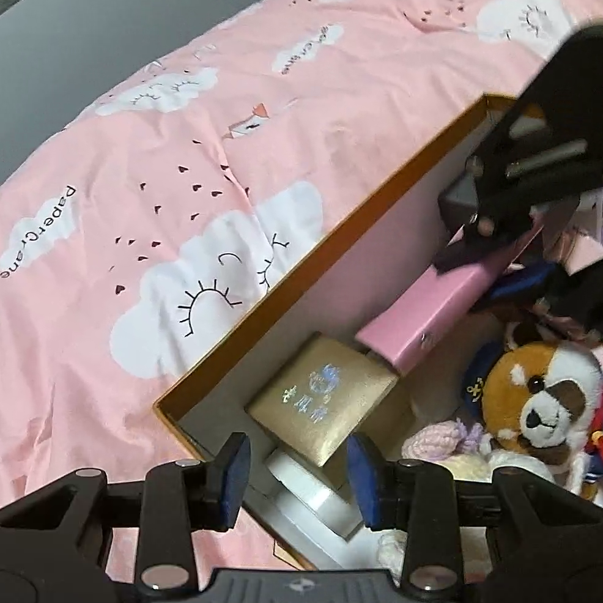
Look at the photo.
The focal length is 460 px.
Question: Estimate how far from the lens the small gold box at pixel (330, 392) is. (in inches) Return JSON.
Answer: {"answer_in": 8.3}

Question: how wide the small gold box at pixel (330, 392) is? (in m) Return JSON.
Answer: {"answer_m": 0.064}

